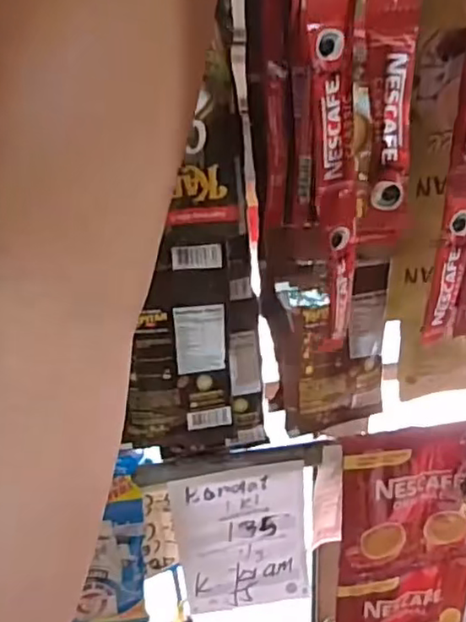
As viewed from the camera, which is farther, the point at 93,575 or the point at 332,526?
the point at 332,526

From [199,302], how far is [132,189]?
248mm

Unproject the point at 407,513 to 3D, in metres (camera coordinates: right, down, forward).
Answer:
(0.149, 0.173, 0.501)

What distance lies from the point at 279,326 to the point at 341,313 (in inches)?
2.71

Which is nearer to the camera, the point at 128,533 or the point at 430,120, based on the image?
the point at 430,120

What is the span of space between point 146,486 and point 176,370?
3.78 inches

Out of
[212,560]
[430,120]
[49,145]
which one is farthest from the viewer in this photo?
[212,560]

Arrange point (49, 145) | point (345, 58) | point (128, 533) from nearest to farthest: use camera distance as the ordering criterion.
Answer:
1. point (49, 145)
2. point (345, 58)
3. point (128, 533)

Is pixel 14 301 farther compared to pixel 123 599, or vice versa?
pixel 123 599

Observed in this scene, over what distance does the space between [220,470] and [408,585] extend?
0.221 meters

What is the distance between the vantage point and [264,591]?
1.664 feet

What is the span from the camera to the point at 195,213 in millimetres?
390

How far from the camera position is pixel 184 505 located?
0.469m

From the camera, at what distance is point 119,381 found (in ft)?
0.601

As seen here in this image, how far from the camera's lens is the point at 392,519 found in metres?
0.495

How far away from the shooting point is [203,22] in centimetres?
21.2

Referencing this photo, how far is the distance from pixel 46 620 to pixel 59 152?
0.118 metres

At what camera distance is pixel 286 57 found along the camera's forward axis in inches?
14.17

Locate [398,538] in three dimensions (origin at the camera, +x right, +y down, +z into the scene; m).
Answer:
(0.143, 0.196, 0.503)

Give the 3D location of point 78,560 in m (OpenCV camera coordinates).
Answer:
(-0.041, 0.067, 0.160)

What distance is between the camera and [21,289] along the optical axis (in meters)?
0.161

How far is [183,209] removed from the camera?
0.385m

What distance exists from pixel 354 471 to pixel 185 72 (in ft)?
1.192
